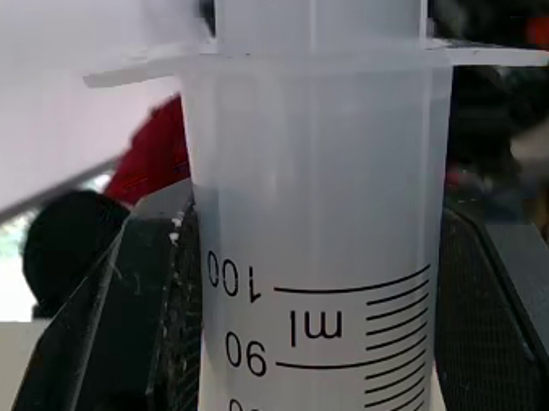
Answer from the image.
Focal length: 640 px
(1) What's the z-distance of pixel (x=200, y=288) from the camera, in centimetres? Round it.
Solution: About 9 centimetres.
(2) Looking at this photo, what's the depth of pixel (x=363, y=266), in centimetres? Round it.
Solution: About 8 centimetres.
(3) Please identify which of pixel (x=29, y=237) and pixel (x=263, y=39) is nearest the camera.
Solution: Pixel (x=263, y=39).
(4) dist pixel (x=200, y=288) to pixel (x=29, y=237), in centimetres? Round it.
Solution: About 74 centimetres.
